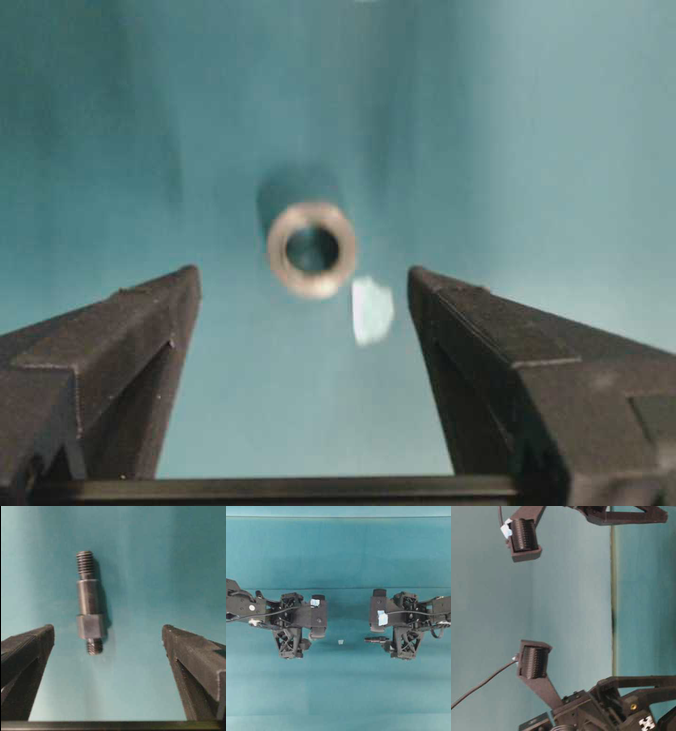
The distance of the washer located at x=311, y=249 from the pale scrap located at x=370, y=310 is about twenty-six millimetres.
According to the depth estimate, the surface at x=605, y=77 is one hundred eighty-nine millimetres from the camera.
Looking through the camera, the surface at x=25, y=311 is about one hundred ninety-four millimetres away.
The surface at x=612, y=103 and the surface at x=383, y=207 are seventy-one millimetres apart.
